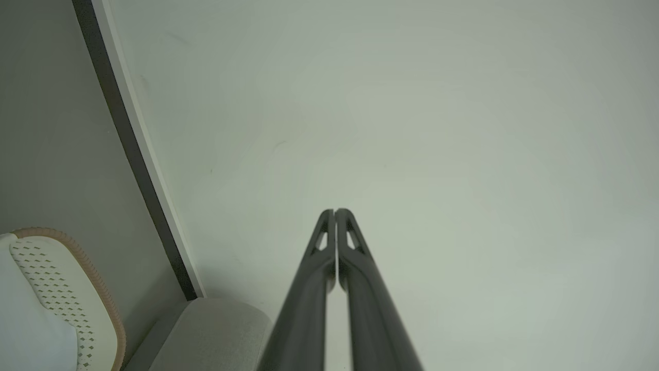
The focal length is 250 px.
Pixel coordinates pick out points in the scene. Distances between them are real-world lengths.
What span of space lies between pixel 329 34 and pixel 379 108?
169 mm

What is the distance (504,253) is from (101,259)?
101.4 cm

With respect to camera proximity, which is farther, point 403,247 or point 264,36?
point 403,247

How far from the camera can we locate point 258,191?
0.634 m

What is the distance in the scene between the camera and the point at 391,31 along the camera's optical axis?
0.456 m

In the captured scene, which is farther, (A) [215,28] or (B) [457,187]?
(B) [457,187]

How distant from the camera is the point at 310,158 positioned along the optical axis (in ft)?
1.918

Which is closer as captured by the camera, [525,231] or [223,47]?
[223,47]

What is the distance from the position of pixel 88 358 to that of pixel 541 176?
986 mm

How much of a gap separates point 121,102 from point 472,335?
125.3 cm

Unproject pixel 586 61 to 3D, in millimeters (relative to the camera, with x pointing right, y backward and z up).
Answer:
(502, -458, 263)

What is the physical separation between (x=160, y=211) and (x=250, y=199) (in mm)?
258

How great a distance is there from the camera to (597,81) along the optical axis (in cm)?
47.2

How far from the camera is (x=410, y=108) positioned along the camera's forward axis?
523 millimetres

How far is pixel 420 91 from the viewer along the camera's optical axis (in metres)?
0.505

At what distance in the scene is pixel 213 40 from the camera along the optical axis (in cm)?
47.1

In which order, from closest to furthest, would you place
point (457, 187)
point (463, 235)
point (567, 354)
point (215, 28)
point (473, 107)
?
point (215, 28), point (473, 107), point (457, 187), point (463, 235), point (567, 354)

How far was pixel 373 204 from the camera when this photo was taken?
64.1cm

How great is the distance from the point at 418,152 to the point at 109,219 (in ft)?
2.362

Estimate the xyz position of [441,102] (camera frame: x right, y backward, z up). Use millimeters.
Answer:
(232, -515, 195)

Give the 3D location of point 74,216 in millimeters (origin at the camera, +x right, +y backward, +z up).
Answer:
(-503, -470, -40)

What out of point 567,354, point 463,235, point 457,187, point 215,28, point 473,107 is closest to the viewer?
point 215,28

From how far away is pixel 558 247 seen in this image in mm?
670
